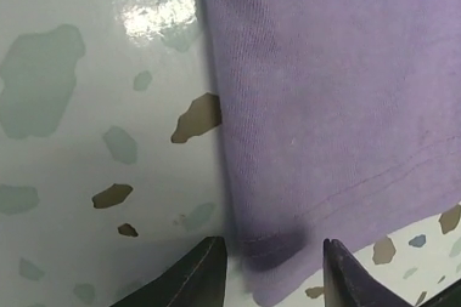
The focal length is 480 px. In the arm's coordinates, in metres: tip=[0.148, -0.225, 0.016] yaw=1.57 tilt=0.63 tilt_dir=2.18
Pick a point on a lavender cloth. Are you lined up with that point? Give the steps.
Lavender cloth: at (419, 29)
Spot straight below the gripper: (263, 236)
Error right in the image ≈ 0.059 m
Error up in the image ≈ 0.058 m
Image right, in the arm's axes = (cos(yaw), sin(yaw)) = (cos(1.57), sin(1.57)) = (0.001, 1.000)
Image up, in the arm's axes = (-sin(yaw), cos(yaw)) = (-1.000, 0.001)
Move = error right × image right + error up × image up = 0.059 × (0.001, 1.000) + 0.058 × (-1.000, 0.001) = (-0.058, 0.059) m
Goal = tip + move = (0.148, -0.225) + (-0.058, 0.059) = (0.090, -0.166) m
Length of the move = √((-0.058)² + 0.059²) = 0.083 m
Lined up (within 0.02 m)? 0.083 ≥ 0.02, so no
